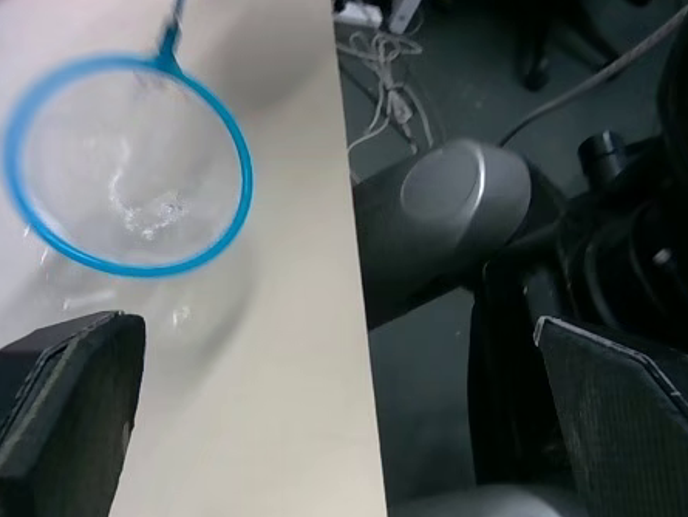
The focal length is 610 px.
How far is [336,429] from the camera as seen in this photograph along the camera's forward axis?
223 mm

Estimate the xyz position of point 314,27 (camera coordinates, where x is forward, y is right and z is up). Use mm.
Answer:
(354, -17, 132)

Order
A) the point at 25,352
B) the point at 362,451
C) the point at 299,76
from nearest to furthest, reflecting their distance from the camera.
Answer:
1. the point at 25,352
2. the point at 362,451
3. the point at 299,76

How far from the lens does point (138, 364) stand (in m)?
0.092

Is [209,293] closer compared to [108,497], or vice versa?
[108,497]

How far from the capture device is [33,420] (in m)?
0.059

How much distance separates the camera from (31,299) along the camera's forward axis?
0.712 ft

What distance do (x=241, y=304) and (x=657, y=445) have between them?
7.38 inches

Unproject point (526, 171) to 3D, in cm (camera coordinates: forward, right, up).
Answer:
(43.7, 12.9, 6.1)

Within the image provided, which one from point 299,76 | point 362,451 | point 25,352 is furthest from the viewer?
point 299,76

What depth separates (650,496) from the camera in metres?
0.069

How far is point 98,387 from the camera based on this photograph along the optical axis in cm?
7.2

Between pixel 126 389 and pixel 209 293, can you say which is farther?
pixel 209 293

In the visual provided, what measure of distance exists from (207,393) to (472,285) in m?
0.294

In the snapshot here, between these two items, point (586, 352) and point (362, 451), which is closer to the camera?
point (586, 352)

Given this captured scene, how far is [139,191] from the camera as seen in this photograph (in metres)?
0.247

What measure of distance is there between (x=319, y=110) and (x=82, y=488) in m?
0.267

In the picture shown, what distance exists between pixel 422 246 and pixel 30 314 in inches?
11.24

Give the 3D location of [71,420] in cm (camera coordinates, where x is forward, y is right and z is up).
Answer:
(6.3, -2.9, -1.7)

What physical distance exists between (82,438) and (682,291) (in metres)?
0.330

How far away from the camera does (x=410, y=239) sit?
17.45 inches

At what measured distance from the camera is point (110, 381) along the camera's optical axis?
0.077 m
